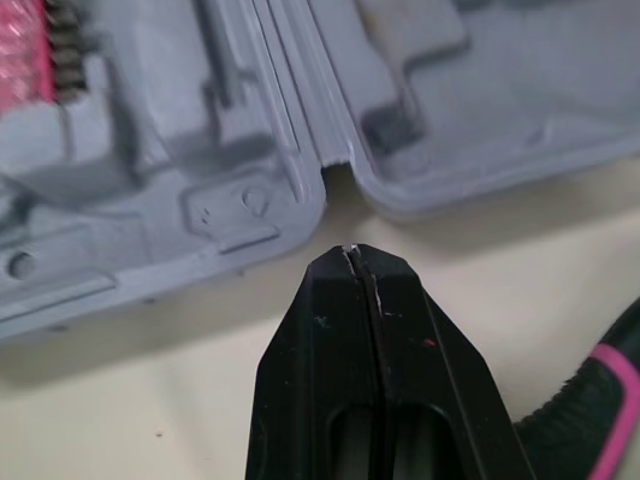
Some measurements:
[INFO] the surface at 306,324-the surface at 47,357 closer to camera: The surface at 306,324
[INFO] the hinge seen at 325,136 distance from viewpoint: 4.9 inches
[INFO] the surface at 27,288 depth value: 4.9 inches
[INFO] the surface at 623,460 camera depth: 4.5 inches
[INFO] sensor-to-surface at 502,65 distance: 5.7 inches
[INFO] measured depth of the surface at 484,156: 5.3 inches
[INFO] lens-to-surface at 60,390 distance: 5.0 inches
